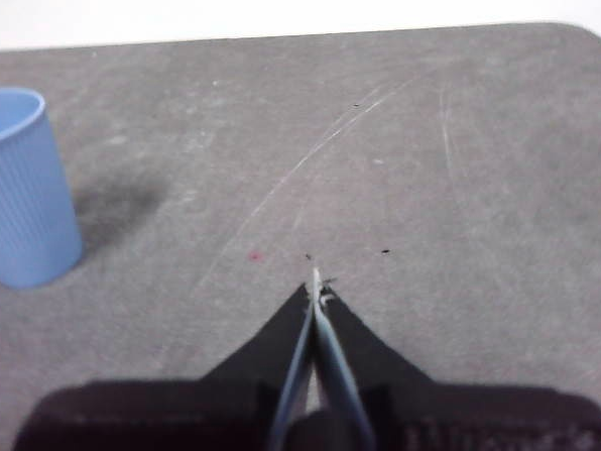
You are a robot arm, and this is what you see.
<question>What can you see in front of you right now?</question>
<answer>A scuffed grey tabletop with a blue, ribbed, cup-like container at the left edge, and my dark gripper fingers at the bottom.</answer>
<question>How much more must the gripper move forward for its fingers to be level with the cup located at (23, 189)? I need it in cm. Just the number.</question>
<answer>12.9</answer>
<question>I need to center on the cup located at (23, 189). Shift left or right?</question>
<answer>left</answer>
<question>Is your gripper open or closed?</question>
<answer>My gripper is closed, with its fingertips together.</answer>
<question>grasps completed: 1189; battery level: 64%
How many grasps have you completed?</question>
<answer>1189 grasps</answer>
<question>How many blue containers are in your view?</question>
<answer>Just one</answer>
